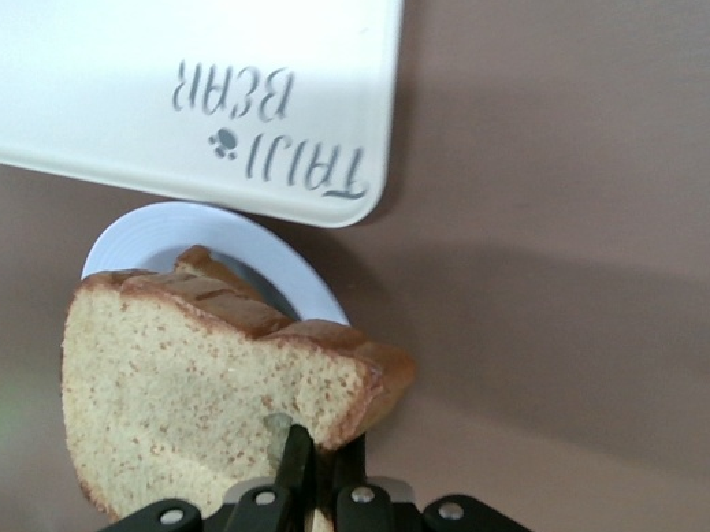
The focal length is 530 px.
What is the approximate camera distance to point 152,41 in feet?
1.061

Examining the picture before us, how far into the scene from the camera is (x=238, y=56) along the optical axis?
0.306 meters

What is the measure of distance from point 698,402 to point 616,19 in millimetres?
206

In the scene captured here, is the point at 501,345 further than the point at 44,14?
No

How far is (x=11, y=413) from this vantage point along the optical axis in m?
0.529

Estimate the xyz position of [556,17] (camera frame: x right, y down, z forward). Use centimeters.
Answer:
(9.5, -11.8, 24.6)

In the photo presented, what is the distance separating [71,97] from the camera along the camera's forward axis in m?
0.360

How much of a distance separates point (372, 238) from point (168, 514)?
0.228 m

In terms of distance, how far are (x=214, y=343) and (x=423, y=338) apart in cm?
19.0

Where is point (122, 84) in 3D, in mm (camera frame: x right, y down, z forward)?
(-151, -118, 342)

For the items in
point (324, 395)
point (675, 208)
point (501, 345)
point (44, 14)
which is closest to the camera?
point (324, 395)

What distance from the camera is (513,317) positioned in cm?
30.7

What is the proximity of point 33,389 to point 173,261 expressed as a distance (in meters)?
0.265

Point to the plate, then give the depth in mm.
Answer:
(196,223), 325 mm

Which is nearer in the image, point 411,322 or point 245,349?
point 245,349

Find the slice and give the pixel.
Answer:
[196,401]

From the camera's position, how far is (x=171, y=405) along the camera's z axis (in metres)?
0.176

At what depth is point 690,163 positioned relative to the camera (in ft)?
0.815

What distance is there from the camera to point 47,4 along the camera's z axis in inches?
13.42
